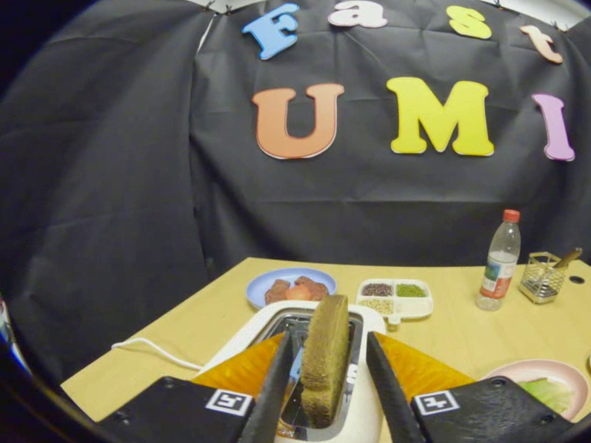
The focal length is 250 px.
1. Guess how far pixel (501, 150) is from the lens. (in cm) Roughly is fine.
57 centimeters
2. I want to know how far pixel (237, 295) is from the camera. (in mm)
557 millimeters
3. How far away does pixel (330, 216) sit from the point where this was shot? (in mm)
785 millimeters
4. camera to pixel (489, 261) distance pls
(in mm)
360 millimeters
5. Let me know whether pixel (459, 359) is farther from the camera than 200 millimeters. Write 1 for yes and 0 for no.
1
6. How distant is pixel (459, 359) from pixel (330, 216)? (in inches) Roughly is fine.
24 inches
